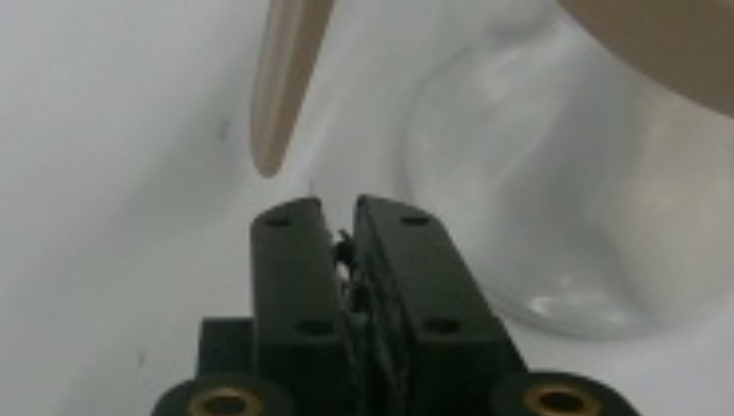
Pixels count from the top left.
Between the surface at 136,410 and the surface at 593,215, what's closest to the camera?
The surface at 136,410

i need the depth for the surface at 486,140
195 millimetres

Find the depth of the surface at 398,116.
195 millimetres

Give me the depth of the surface at 73,378.
155 millimetres

distance camera the surface at 438,85
200 millimetres

